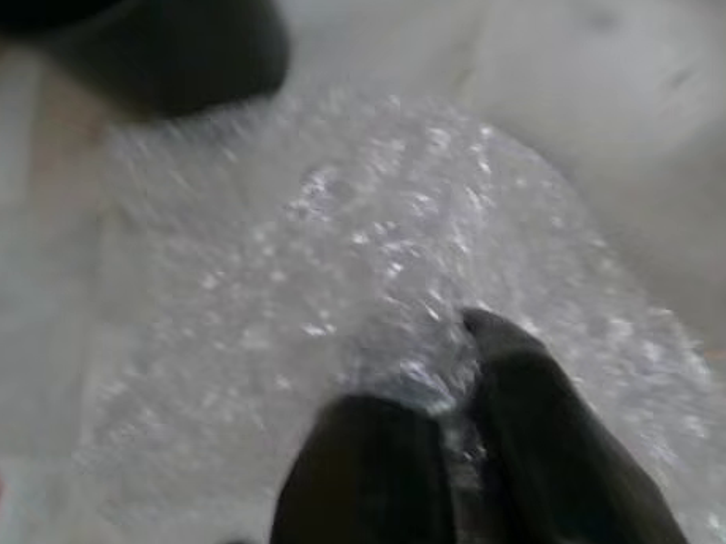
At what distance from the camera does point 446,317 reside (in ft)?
0.285

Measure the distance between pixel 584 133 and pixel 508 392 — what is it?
66.8cm

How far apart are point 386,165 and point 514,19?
0.694 meters

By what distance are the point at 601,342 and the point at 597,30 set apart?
2.239 ft

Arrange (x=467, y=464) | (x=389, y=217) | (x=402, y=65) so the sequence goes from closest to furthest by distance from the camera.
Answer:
(x=467, y=464), (x=389, y=217), (x=402, y=65)

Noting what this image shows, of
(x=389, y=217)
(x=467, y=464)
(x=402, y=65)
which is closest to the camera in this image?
(x=467, y=464)

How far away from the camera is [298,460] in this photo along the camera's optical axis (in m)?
0.069

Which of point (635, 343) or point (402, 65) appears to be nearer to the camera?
point (635, 343)

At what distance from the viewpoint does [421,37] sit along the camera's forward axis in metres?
0.775

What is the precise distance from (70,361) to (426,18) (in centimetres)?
60.3

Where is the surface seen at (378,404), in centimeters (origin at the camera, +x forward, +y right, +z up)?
(7.0, 0.2, -1.4)

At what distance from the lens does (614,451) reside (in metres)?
0.064

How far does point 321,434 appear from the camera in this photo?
0.068m

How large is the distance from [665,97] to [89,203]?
0.693m

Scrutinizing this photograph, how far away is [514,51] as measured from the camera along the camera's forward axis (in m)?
0.727

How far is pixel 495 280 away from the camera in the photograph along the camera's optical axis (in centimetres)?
11.3

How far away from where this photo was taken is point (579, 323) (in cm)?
12.1

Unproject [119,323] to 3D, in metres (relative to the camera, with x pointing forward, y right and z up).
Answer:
(0.780, -0.298, -0.064)

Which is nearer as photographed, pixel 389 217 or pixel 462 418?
pixel 462 418

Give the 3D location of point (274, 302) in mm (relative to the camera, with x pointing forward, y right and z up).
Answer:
(115, -16, -6)

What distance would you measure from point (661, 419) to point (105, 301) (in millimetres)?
771

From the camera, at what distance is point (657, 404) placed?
0.401 ft

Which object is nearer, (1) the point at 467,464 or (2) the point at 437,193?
(1) the point at 467,464
